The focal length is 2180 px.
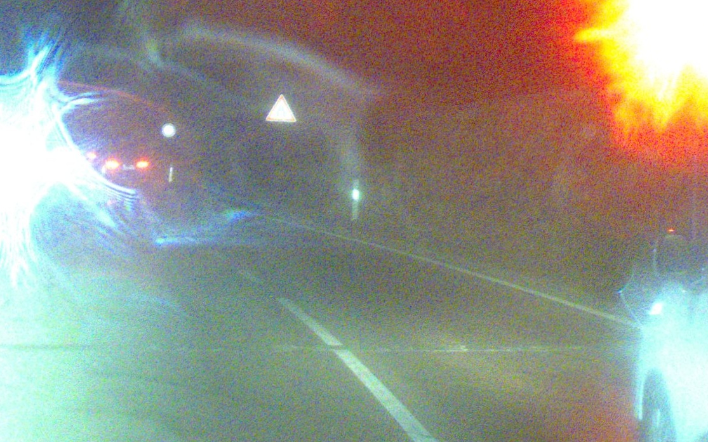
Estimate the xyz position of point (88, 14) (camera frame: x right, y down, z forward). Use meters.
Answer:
(-5.03, -3.89, 41.02)

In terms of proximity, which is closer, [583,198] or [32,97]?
[583,198]

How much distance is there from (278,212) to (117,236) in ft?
61.8

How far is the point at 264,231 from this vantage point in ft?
196

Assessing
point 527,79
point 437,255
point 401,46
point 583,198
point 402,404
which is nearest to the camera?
point 402,404

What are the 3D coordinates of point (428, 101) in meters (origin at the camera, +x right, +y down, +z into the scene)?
(2.05, -3.25, 59.62)

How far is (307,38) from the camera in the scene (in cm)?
5964

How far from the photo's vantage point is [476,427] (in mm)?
12605

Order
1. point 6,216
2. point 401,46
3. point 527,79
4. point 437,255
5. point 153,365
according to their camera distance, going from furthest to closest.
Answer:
point 401,46
point 527,79
point 6,216
point 437,255
point 153,365

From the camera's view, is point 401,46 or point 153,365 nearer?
point 153,365

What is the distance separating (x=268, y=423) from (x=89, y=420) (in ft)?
3.71

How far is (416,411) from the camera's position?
13.4 meters

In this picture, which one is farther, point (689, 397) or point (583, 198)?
point (583, 198)

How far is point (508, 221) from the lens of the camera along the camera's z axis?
35380 mm

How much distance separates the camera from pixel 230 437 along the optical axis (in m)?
12.2

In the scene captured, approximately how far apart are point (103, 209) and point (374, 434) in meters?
29.4

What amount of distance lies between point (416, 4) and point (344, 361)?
143 ft

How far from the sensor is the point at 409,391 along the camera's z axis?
1442 cm

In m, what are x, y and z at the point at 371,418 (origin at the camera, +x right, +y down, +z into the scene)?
(0.10, 1.15, 12.76)

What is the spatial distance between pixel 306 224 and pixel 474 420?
154 feet

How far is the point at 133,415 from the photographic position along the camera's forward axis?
12.9 m

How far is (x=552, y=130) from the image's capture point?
109 feet

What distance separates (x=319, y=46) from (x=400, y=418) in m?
47.0
